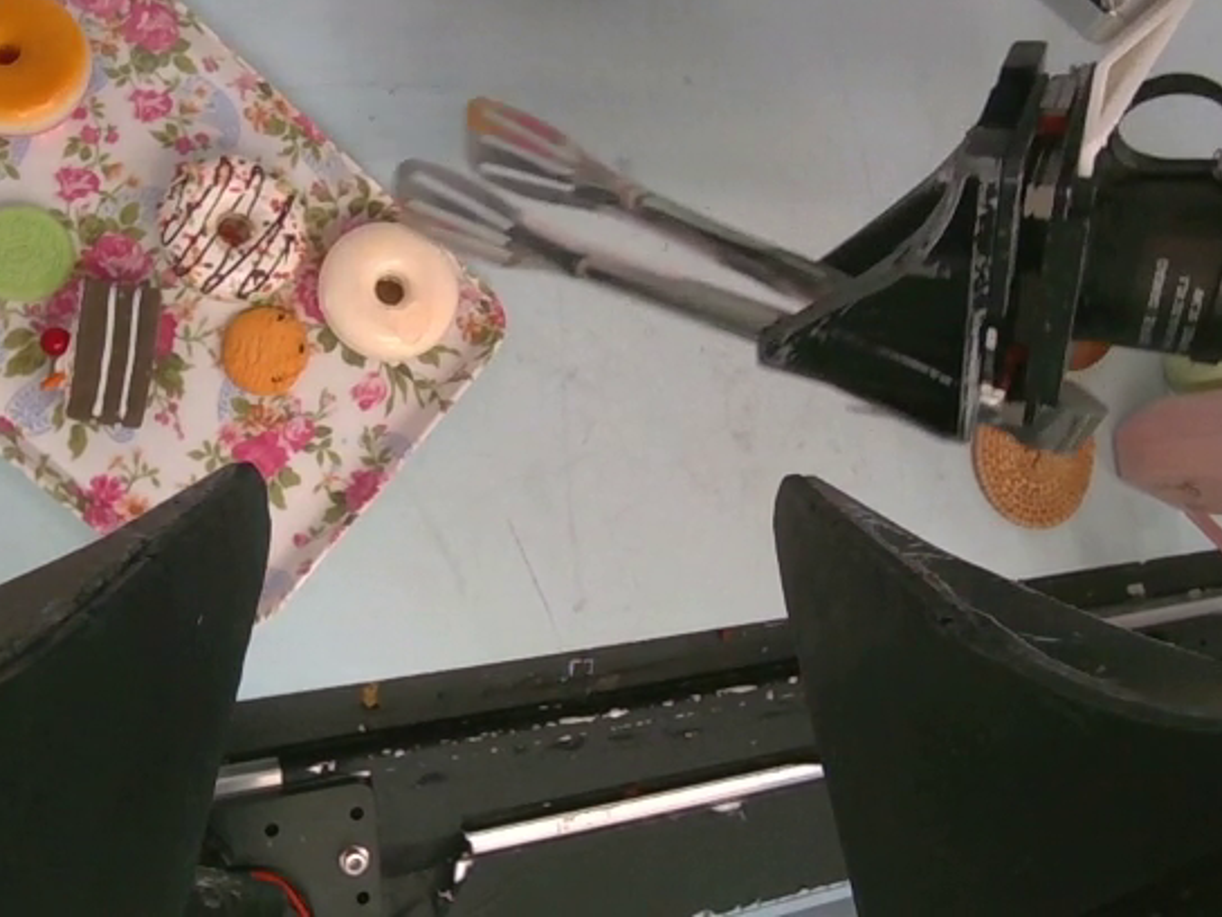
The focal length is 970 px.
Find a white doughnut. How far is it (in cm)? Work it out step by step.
Pixel: (391, 282)
Opposite edges: (326, 256), (447, 329)
Span in the image = sqrt((447 - 326)**2 + (329 - 256)**2) = 141 px
True span ~ 6.9 cm
Distance = focal length * true span / span in the image = 970 * 6.9 / 141 = 47.5 cm
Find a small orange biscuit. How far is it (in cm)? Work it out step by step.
Pixel: (266, 338)
Opposite edges: (223, 351), (308, 351)
Span in the image = 308 - 223 = 85 px
True span ~ 4.1 cm
Distance = focal length * true span / span in the image = 970 * 4.1 / 85 = 46.8 cm
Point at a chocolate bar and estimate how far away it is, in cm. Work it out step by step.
Pixel: (120, 309)
Opposite edges: (104, 424), (123, 283)
Span in the image = sqrt((123 - 104)**2 + (424 - 283)**2) = 142 px
True span ~ 6.4 cm
Distance = focal length * true span / span in the image = 970 * 6.4 / 142 = 43.7 cm
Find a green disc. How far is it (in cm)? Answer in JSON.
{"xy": [21, 255], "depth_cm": 44.3}
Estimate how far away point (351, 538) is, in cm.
48.8
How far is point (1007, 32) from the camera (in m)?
0.658
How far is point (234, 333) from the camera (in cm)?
46.9
